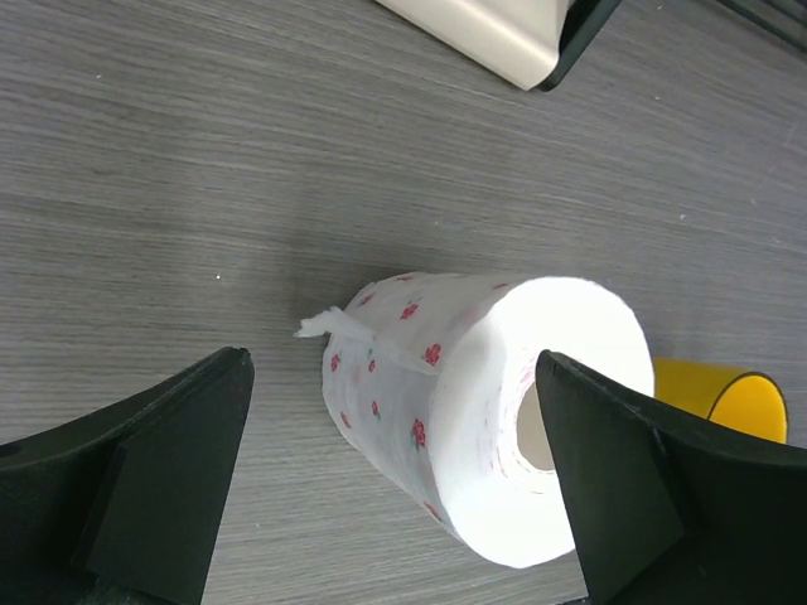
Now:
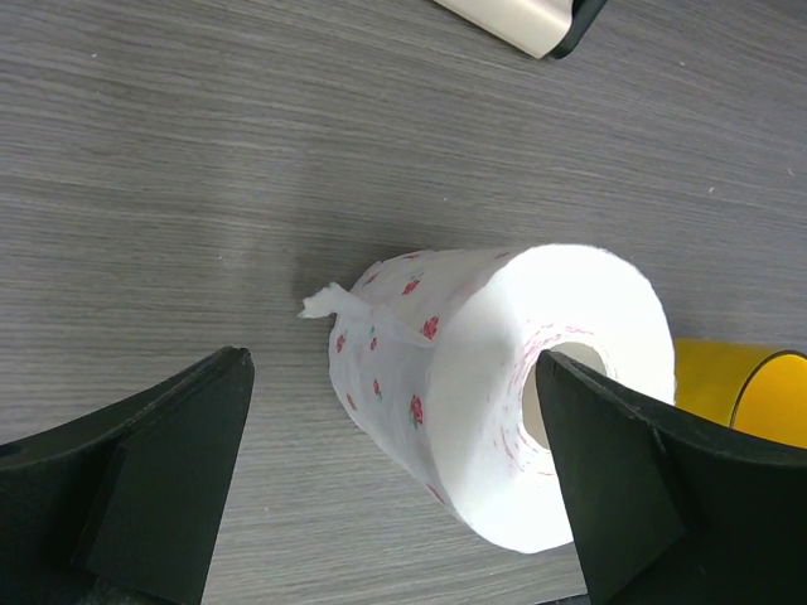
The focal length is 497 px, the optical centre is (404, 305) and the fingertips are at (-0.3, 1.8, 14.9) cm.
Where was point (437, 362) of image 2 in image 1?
[440, 388]
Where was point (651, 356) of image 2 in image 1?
[632, 374]
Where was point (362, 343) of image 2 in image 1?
[359, 364]
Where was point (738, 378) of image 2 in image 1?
[708, 398]
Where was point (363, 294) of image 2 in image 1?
[359, 315]
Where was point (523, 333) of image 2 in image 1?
[520, 360]
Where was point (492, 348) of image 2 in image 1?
[491, 375]
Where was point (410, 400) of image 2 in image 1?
[412, 423]
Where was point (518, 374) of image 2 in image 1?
[514, 400]
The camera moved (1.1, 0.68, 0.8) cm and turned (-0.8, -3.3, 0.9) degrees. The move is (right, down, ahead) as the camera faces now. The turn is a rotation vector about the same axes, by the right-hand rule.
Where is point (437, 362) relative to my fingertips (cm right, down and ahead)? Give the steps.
Match in image 1: (440, 388)
Lens distortion: small
Corrected for the turn = (440, 388) rotated by (0.8, 3.3, -0.9) degrees = (470, 381)
Disparity in x = 470 - 437 = 33 px
Pixels from centre = 470 - 404 = 66 px
Depth = (focal length * move right - pixels from centre * move ahead) / disparity = (497 * 1.1 - 66 * 0.8) / 33 = (546.7 - 52.8) / 33 = 493.9 / 33 = 15.0 cm
Right of the camera = (x - centre x) * depth / focal length = (437 - 404) * 15.0 / 497 = 1.0 cm
Down from the camera = (y - centre y) * depth / focal length = (362 - 305) * 15.0 / 497 = 1.7 cm
Offset = (right, down, depth) - fingertips = (1.0, 1.7, 15.0) - (-0.3, 1.8, 14.9) = (1.3, -0.1, 0.1) cm
Would the fingertips close on that exact spot? yes
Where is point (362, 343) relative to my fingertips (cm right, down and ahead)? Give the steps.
Match in image 1: (359, 364)
Lens distortion: small
Corrected for the turn = (359, 364) rotated by (0.8, 3.3, -0.9) degrees = (389, 357)
Disparity in x = 389 - 362 = 27 px
Pixels from centre = 389 - 404 = -15 px
Depth = (focal length * move right - pixels from centre * move ahead) / disparity = (497 * 1.1 - (-15) * 0.8) / 27 = (546.7 - (-12)) / 27 = 558.7 / 27 = 20.7 cm
Right of the camera = (x - centre x) * depth / focal length = (362 - 404) * 20.7 / 497 = -1.7 cm
Down from the camera = (y - centre y) * depth / focal length = (343 - 305) * 20.7 / 497 = 1.6 cm
Offset = (right, down, depth) - fingertips = (-1.7, 1.6, 20.7) - (-0.3, 1.8, 14.9) = (-1.4, -0.2, 5.8) cm
Would the fingertips close on that exact spot? no
